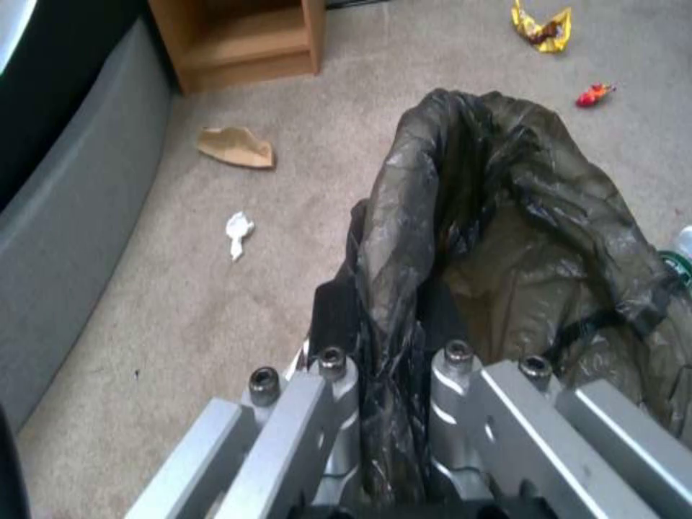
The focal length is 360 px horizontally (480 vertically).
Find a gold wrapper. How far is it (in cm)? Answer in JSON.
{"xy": [551, 37], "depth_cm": 86.6}
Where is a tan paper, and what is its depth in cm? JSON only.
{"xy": [236, 146], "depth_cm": 81.9}
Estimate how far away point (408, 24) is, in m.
1.060
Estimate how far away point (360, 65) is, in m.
0.977
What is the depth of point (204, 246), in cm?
72.0
